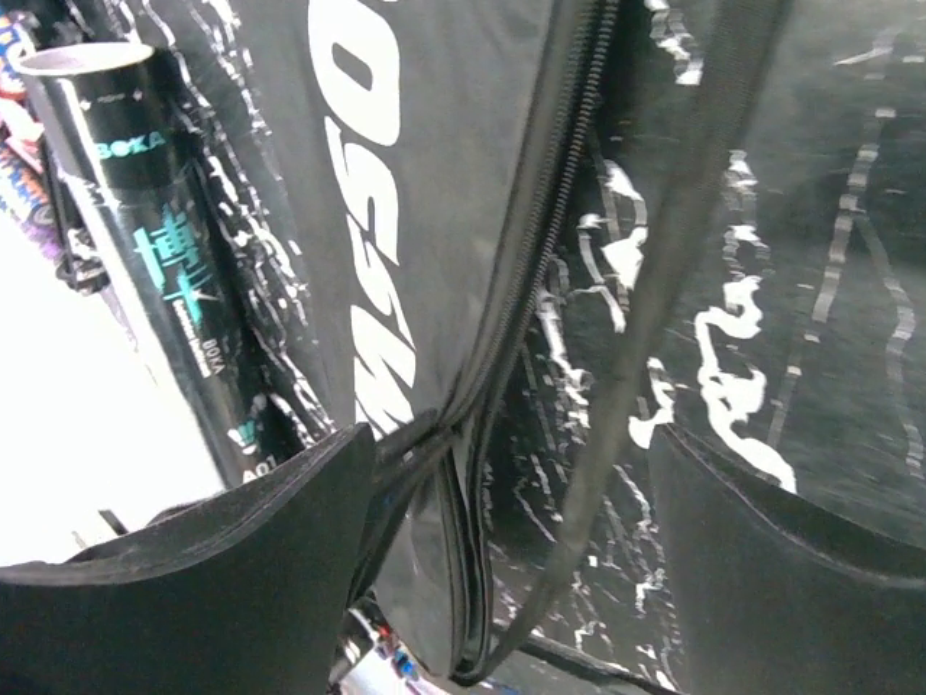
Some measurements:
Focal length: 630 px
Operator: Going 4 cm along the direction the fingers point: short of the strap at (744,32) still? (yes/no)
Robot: yes
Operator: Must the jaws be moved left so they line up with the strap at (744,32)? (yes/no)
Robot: no
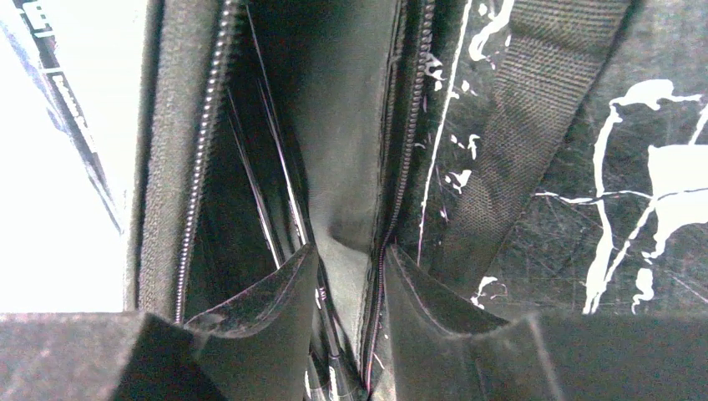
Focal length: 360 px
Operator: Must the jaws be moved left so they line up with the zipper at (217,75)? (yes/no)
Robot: yes
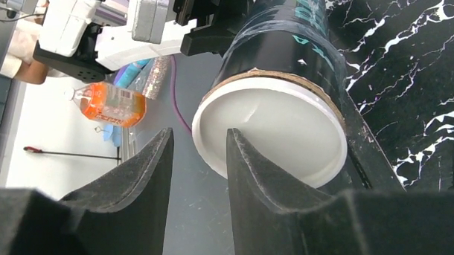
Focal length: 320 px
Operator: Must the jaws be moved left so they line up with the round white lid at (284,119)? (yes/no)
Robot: no
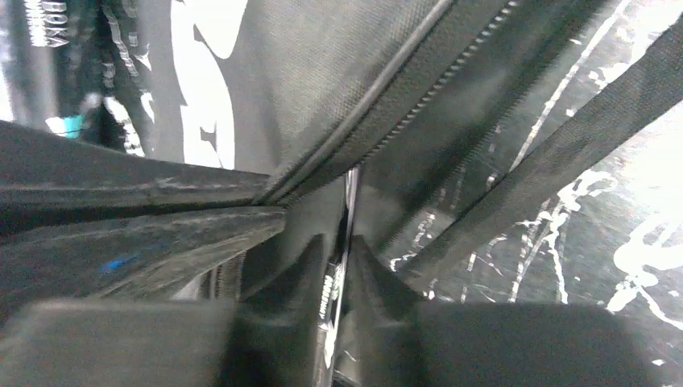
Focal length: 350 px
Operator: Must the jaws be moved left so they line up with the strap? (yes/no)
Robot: no
